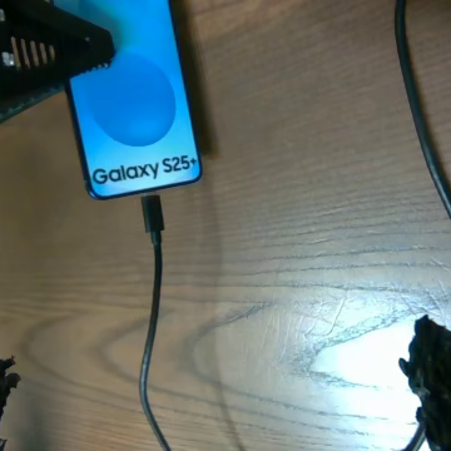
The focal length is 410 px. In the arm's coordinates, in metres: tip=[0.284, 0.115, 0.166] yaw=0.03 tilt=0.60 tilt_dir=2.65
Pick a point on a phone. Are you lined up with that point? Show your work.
Phone: pixel (128, 98)
Going straight down, the gripper lands at: (342, 246)
Offset right in the picture: about -0.111 m
Offset up in the picture: about 0.086 m
Picture right, in the arm's axes = (cos(yaw), sin(yaw)) = (cos(0.03), sin(0.03)) = (1.000, 0.030)
Picture up, in the arm's axes = (-sin(yaw), cos(yaw)) = (-0.030, 1.000)
Move = offset right * picture right + offset up * picture up = -0.111 * (1.000, 0.030) + 0.086 * (-0.030, 1.000) = (-0.114, 0.083) m
Goal = tip + move = (0.284, 0.115) + (-0.114, 0.083) = (0.170, 0.198) m
Distance to move = sqrt((-0.114)^2 + 0.083^2) = 0.141 m
Lined up (within 0.02 m)? 0.141 >= 0.02, so no
